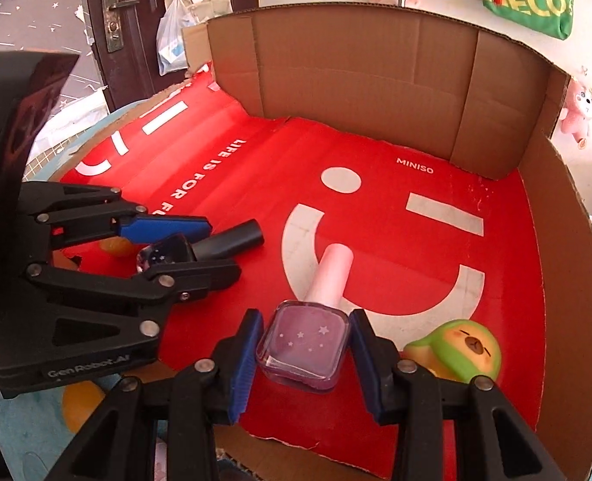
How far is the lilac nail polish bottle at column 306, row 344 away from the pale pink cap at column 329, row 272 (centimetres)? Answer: Roughly 4.1 centimetres.
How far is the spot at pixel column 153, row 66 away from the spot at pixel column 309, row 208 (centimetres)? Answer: Roughly 95.8 centimetres.
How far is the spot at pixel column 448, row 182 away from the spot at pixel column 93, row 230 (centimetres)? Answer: Roughly 26.2 centimetres.
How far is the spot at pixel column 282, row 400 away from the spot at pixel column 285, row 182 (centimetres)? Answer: Roughly 15.4 centimetres.
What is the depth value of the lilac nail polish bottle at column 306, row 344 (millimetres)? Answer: Roughly 103 millimetres.
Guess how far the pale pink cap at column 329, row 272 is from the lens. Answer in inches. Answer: Roughly 5.2 inches.
